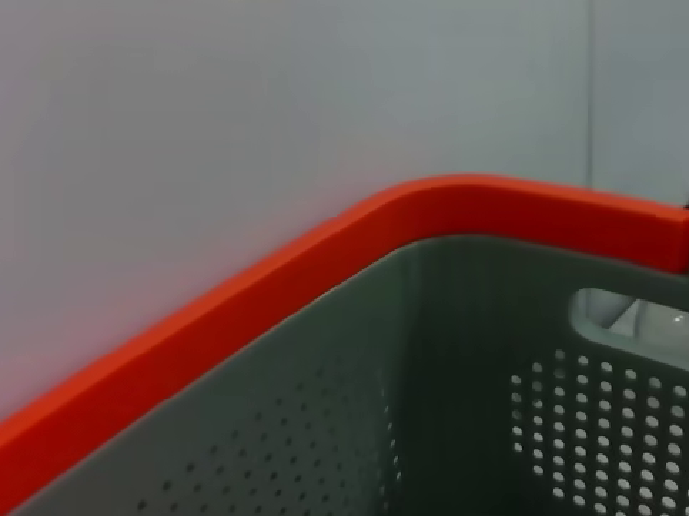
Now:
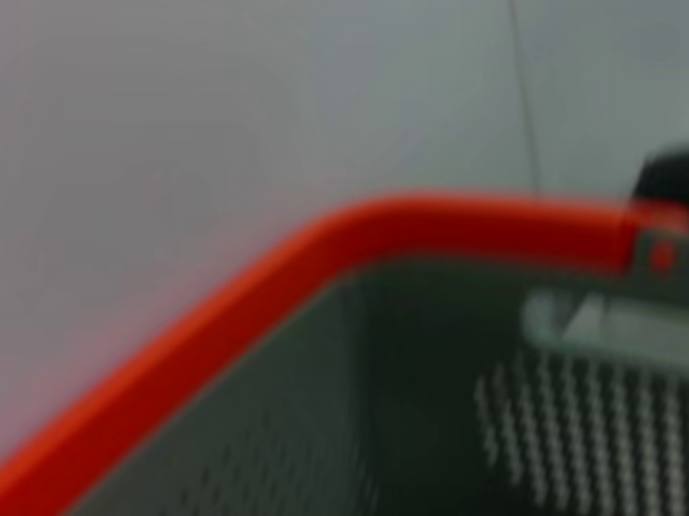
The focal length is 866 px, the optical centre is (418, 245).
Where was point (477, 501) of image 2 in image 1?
[493, 498]
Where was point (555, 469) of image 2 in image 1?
[575, 476]
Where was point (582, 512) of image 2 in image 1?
out of view
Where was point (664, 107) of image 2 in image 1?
out of view
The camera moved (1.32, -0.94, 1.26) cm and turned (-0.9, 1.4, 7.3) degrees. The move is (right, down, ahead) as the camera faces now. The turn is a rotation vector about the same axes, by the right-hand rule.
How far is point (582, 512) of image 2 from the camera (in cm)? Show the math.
In image 1: out of view, so can't triangulate
Estimated depth ~ 38.5 cm
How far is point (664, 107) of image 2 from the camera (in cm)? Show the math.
In image 1: out of view, so can't triangulate
Estimated depth ~ 61.9 cm
